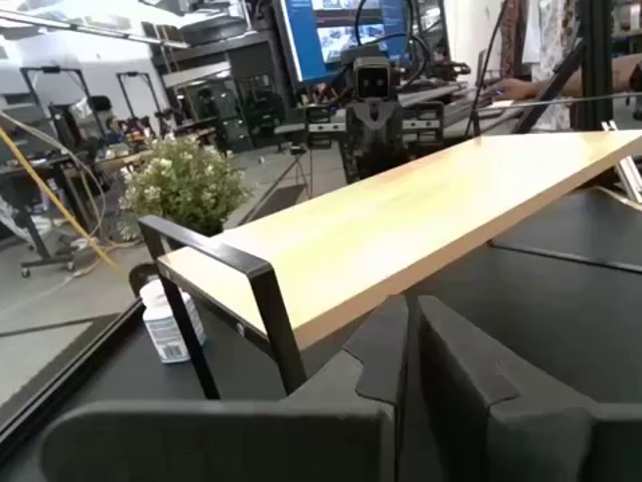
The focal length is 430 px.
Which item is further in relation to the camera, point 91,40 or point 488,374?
point 91,40

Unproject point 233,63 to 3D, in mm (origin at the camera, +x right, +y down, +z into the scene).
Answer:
(-906, -1864, 4679)

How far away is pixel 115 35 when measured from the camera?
4482 millimetres

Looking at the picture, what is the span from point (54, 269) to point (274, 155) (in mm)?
2460

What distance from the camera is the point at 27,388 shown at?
7.442 ft

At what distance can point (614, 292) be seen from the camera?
1.305 feet

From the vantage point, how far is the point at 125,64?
15.009 ft

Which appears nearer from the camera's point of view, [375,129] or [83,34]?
[375,129]

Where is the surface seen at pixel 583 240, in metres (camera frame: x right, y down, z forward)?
(0.334, -0.001, 0.516)

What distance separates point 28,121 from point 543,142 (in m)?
4.823

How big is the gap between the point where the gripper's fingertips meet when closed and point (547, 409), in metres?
0.056

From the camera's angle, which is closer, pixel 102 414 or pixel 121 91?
pixel 102 414

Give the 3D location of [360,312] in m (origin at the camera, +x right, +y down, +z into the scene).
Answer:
(0.020, 0.035, 0.212)

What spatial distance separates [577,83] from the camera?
2.232 feet

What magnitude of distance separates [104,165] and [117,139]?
15.38 inches

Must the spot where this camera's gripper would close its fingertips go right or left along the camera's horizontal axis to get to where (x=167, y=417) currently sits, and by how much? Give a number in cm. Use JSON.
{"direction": "left", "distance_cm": 3.4}

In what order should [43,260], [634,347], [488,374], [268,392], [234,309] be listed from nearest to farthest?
[488,374]
[234,309]
[634,347]
[268,392]
[43,260]

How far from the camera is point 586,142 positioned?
39.1 centimetres

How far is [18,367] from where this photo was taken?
2.498 m

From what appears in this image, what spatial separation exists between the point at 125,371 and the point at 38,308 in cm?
337.8

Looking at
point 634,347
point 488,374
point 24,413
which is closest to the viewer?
point 488,374

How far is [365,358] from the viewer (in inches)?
2.84

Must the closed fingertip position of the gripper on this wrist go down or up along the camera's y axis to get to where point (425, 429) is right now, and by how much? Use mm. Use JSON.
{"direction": "down", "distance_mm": 116}

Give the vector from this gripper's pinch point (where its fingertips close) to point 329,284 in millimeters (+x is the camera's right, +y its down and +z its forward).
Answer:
(-17, 2, 118)

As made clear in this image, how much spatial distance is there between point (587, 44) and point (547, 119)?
12.1 cm

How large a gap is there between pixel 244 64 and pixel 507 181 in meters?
4.813

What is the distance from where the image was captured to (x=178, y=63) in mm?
4632
